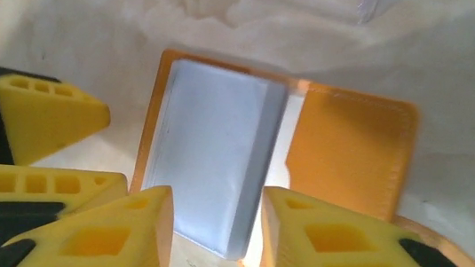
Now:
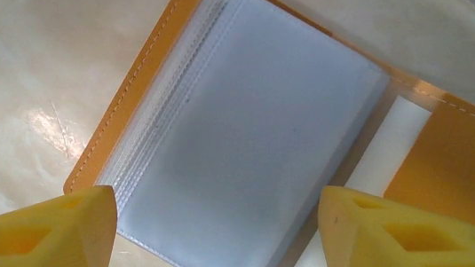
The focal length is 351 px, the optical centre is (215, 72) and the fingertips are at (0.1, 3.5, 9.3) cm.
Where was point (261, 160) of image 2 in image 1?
[214, 157]
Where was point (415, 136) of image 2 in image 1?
[297, 116]
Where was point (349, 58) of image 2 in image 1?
[246, 82]
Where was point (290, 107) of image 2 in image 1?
[222, 121]
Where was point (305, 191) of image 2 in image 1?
[243, 170]
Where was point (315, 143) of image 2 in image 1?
[242, 139]
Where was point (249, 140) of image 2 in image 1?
[205, 147]
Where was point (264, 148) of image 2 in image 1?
[214, 150]
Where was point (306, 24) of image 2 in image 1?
[223, 68]
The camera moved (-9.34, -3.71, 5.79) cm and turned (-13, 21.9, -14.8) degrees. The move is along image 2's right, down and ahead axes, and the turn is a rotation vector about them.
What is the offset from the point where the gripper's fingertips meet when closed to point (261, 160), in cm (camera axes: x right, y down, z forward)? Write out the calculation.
Same point in image 1: (214, 157)
Lens distortion: small
Corrected for the turn = (214, 157) rotated by (13, -21.9, 14.8) degrees = (63, 58)
Shift in x = 63 - 261 = -198 px
Pixels from centre = 63 - 215 = -152 px
Depth = (focal length · move right - pixels from centre · move ahead) / shift = (351 · (-9.34) - (-152) · 5.79) / (-198) = (-3278.34 - (-880.08)) / (-198) = -2398.26 / (-198) = 12.1 cm
Right of the camera = (x - centre x) · depth / focal length = (261 - 215) · 12.1 / 351 = 1.6 cm
Down from the camera = (y - centre y) · depth / focal length = (160 - 72) · 12.1 / 351 = 3.0 cm
Offset = (right, down, depth) - fingertips = (1.6, 3.0, 12.1) - (0.1, 3.5, 9.3) = (1.5, -0.5, 2.8) cm
Would the fingertips close on that exact spot? no
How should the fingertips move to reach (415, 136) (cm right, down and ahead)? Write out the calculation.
Same point in image 1: (297, 116)
Lens distortion: small
Corrected for the turn = (297, 116) rotated by (13, -21.9, 14.8) degrees = (158, 38)
Shift in x = 158 - 415 = -257 px
Pixels from centre = 158 - 215 = -57 px
Depth = (focal length · move right - pixels from centre · move ahead) / shift = (351 · (-9.34) - (-57) · 5.79) / (-257) = (-3278.34 - (-330.03)) / (-257) = -2948.31 / (-257) = 11.5 cm
Right of the camera = (x - centre x) · depth / focal length = (415 - 215) · 11.5 / 351 = 6.6 cm
Down from the camera = (y - centre y) · depth / focal length = (136 - 72) · 11.5 / 351 = 2.1 cm
Offset = (right, down, depth) - fingertips = (6.6, 2.1, 11.5) - (0.1, 3.5, 9.3) = (6.5, -1.4, 2.2) cm
Would the fingertips close on that exact spot? no
